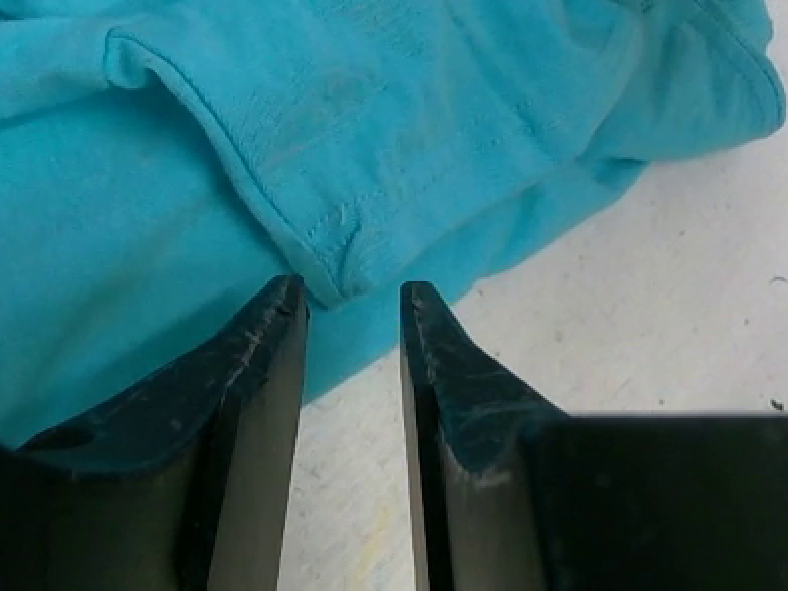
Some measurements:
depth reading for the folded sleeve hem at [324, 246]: 16 centimeters
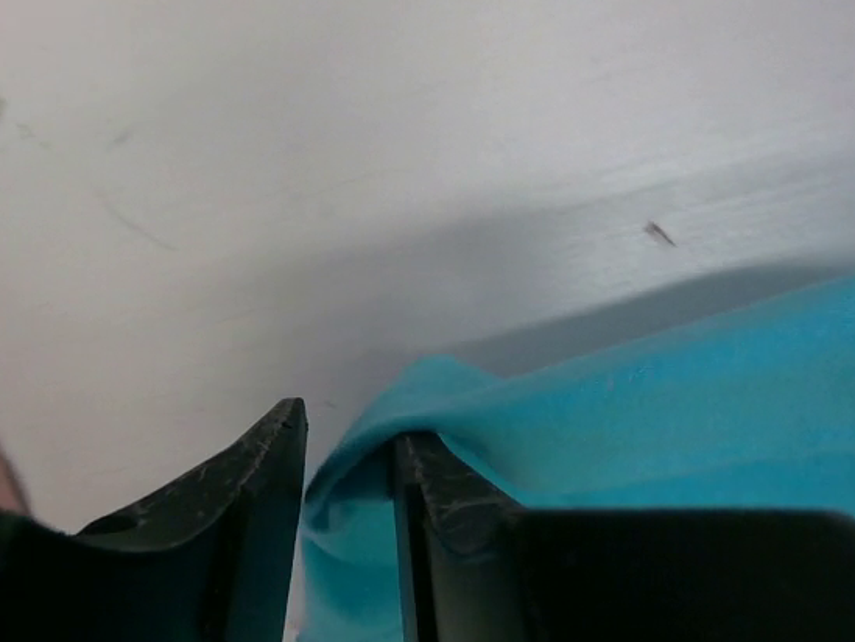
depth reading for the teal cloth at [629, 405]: 17 centimeters
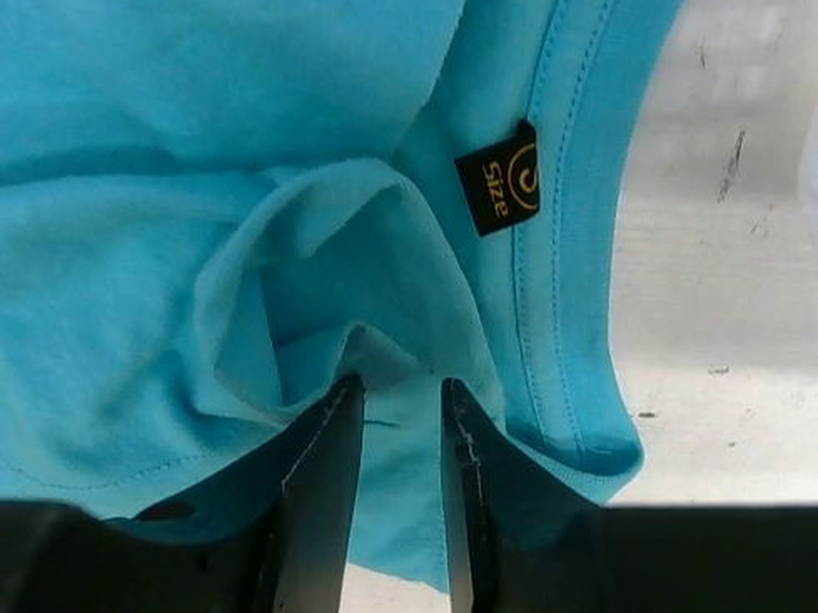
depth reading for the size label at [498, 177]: 12 centimeters
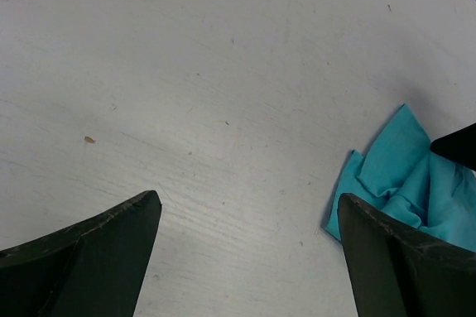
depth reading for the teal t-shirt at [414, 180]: 34 centimeters
